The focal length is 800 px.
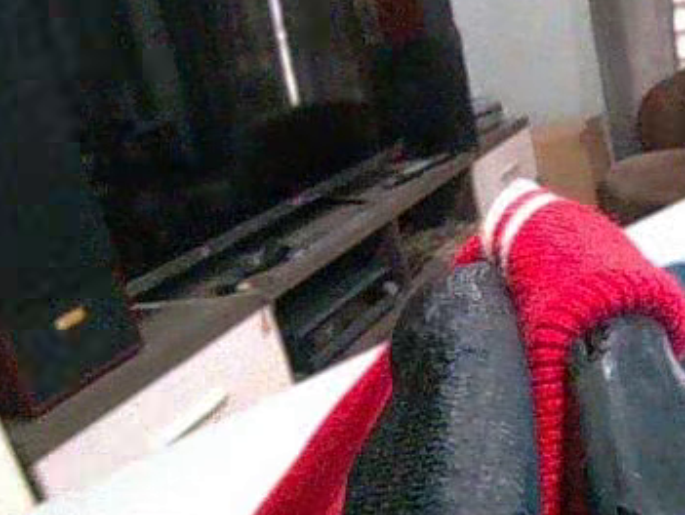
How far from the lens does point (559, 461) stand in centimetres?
6.8

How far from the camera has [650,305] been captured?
2.98 inches

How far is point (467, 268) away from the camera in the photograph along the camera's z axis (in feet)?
0.279

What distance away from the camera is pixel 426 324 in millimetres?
77

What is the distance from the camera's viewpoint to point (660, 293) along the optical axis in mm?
77

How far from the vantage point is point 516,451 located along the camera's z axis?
60 mm

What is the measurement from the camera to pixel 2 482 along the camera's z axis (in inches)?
46.30

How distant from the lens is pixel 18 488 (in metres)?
1.195

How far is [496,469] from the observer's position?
5.9 centimetres
